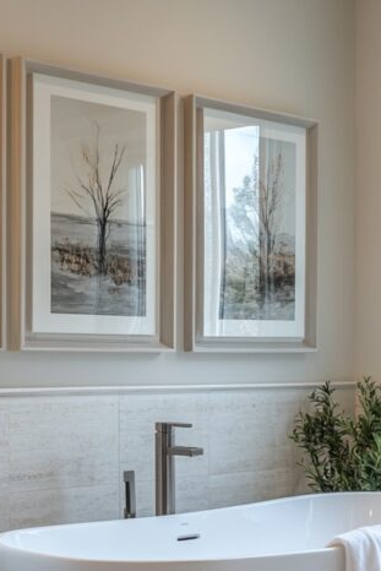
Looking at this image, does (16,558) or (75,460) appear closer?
(16,558)

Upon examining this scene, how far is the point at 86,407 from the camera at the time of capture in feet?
11.9

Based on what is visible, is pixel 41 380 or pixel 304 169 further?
pixel 304 169

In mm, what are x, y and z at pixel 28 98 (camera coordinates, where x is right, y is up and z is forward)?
(-501, 573, 3537)

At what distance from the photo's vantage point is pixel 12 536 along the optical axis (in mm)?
2897

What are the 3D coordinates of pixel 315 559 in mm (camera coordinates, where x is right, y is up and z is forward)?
(309, -674, 2710)

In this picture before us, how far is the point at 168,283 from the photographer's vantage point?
3909 millimetres

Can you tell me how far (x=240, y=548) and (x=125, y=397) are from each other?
0.63 m

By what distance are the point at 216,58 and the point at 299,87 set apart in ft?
1.60

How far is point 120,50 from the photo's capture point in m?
3.86

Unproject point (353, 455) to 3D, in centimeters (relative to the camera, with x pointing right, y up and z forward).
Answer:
(63, -65, 428)

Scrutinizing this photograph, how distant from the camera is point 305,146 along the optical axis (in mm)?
4511

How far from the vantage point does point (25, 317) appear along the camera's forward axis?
3.46 metres

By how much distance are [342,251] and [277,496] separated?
1.08 meters

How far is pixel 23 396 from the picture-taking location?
345 centimetres

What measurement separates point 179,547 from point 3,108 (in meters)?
1.46

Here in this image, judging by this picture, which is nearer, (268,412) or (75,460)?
(75,460)

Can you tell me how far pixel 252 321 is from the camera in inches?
165

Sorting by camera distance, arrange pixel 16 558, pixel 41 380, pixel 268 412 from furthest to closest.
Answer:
1. pixel 268 412
2. pixel 41 380
3. pixel 16 558

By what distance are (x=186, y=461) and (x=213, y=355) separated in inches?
16.6

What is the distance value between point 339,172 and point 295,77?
44 centimetres

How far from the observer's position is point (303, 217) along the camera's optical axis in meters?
4.47

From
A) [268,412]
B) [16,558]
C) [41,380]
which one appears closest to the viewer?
[16,558]
